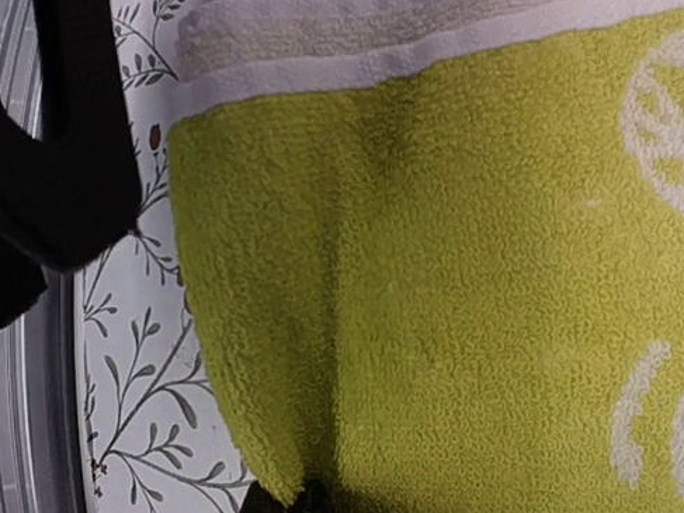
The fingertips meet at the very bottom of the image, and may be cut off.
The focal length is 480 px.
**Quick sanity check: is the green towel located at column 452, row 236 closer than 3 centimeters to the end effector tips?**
No.

